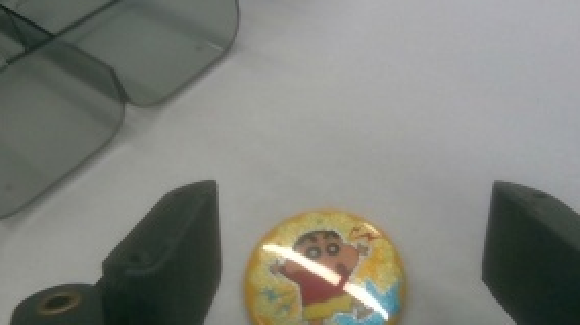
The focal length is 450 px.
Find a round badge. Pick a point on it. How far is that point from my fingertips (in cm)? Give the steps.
Where the fingertips would meet: pixel (348, 205), depth: about 11.2 cm
Round badge: pixel (325, 274), depth: about 12.3 cm
Ahead = object depth - fingertip depth = 12.3 - 11.2 = 1.1 cm
Right of the fingertips: about -0.6 cm
Down from the fingertips: about 2.0 cm
Distance = sqrt(ahead^2 + right^2 + down^2) = sqrt(1.1^2 + (-0.6)^2 + 2.0^2) = 2.4 cm
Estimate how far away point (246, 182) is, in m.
0.149
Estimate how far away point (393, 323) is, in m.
0.117
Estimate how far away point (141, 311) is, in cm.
6.3
